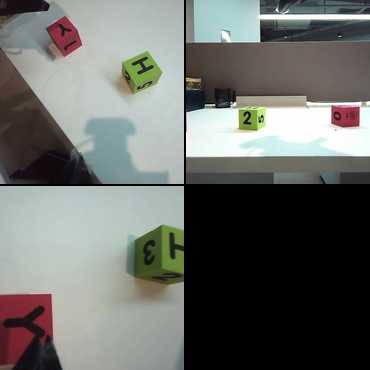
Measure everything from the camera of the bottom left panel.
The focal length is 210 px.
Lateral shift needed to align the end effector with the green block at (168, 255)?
0.119 m to the right.
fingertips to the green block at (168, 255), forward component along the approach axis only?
0.132 m.
